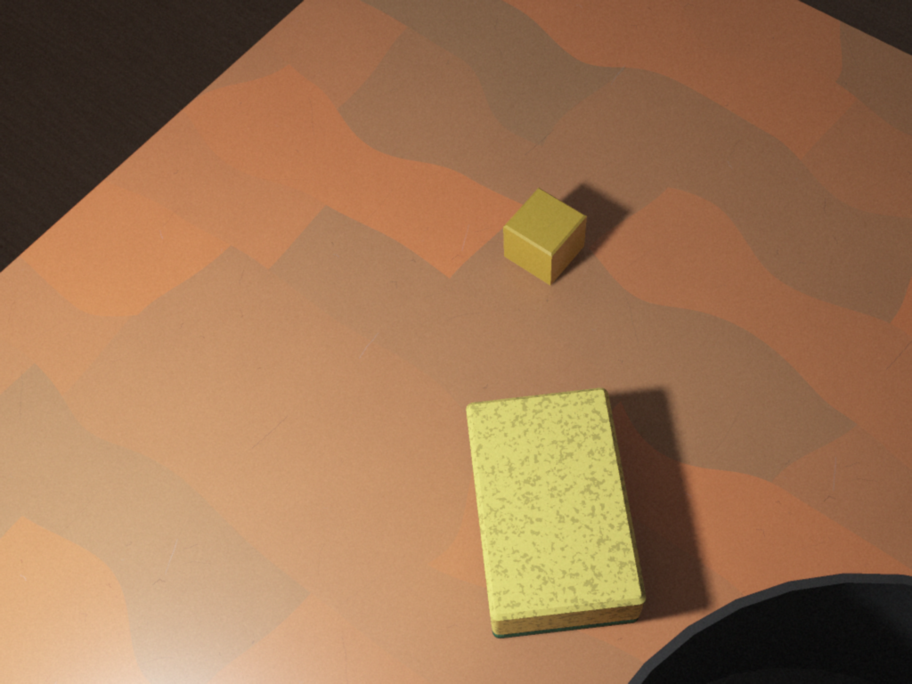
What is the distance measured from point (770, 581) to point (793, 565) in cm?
1.2

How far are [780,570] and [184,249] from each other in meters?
0.316

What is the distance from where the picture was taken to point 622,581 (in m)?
0.424

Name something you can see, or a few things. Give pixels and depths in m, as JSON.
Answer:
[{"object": "cube", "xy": [544, 236], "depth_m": 0.506}]

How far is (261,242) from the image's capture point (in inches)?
21.51

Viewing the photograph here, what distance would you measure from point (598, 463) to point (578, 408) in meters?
0.026

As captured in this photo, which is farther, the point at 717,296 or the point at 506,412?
the point at 717,296

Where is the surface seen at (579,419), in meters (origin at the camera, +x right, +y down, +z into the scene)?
(0.051, 0.032, 0.457)

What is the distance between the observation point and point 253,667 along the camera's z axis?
44.9 cm

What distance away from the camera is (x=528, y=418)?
458mm

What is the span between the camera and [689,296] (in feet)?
1.703

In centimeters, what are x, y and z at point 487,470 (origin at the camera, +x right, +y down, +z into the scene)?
(1.3, 5.2, 44.8)

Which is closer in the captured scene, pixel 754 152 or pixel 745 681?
pixel 745 681

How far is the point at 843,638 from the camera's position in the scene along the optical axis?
15.44 inches

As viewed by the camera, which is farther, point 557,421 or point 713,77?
point 713,77

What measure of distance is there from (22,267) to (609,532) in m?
0.318

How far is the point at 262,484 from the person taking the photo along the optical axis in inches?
19.14

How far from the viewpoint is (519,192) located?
552mm
